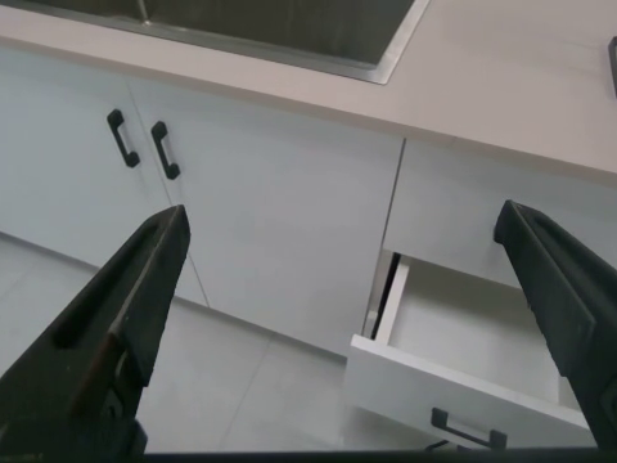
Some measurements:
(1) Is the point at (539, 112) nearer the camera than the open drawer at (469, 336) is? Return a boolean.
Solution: True
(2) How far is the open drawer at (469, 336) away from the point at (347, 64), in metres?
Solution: ~0.502 metres.
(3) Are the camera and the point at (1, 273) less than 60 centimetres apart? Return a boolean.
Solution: False
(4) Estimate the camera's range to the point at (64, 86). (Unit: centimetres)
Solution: ~60.5 centimetres.
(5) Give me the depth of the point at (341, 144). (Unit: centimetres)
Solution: ~50.9 centimetres.
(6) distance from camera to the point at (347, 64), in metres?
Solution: ~0.525 metres.
